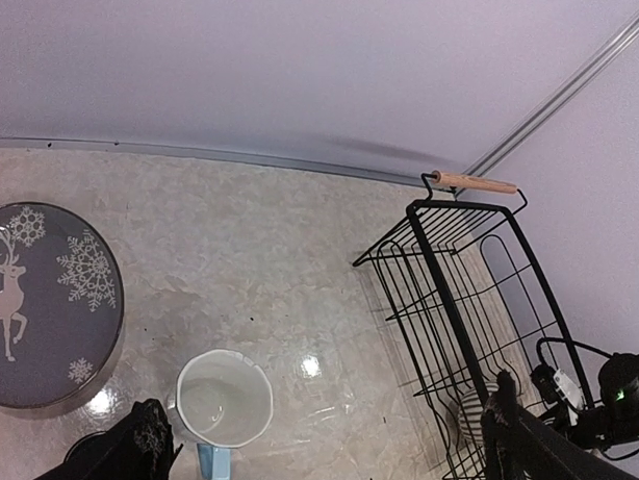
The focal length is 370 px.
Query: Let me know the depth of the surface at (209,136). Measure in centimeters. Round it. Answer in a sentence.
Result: Measured from the camera, the surface at (209,136) is 54 cm away.
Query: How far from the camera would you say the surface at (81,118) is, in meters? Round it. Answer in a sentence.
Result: The distance between the lens and the surface at (81,118) is 0.42 m.
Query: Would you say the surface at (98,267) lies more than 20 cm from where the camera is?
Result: Yes
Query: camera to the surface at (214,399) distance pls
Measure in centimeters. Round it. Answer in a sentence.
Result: From where the picture was taken, the surface at (214,399) is about 35 cm away.
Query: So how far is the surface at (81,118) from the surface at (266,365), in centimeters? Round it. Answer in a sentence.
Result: Going straight from the surface at (81,118) to the surface at (266,365) covers 42 cm.
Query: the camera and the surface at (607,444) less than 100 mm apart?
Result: No
